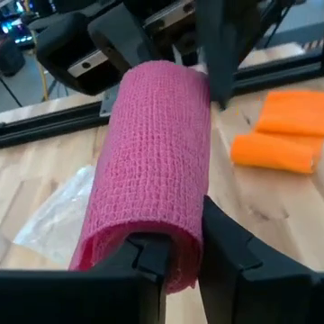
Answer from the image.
How far is the roll at 157,154 from my fingertips?
A) 4.0 inches
B) 1.1 inches
C) 2.6 inches
D) 1.7 inches
B
